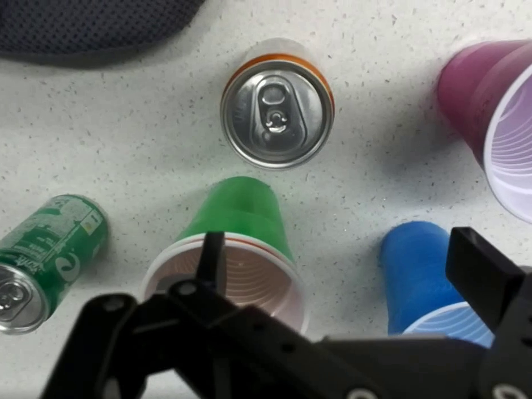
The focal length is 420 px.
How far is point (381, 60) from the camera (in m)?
0.281
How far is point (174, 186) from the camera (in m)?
0.334
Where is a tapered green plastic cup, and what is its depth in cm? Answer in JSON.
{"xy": [239, 211], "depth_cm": 24.7}
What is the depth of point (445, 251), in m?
0.284
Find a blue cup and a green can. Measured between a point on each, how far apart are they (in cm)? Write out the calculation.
Blue cup: at (425, 302), depth ≈ 24.9 cm
Green can: at (17, 281), depth ≈ 25.4 cm
Offset across the image ≈ 24.7 cm
Depth offset = 25.4 - 24.9 = 0.5 cm
Straight-line distance = √(offset across the image² + depth offset²) = √(24.7² + 0.5²) = 24.7 cm
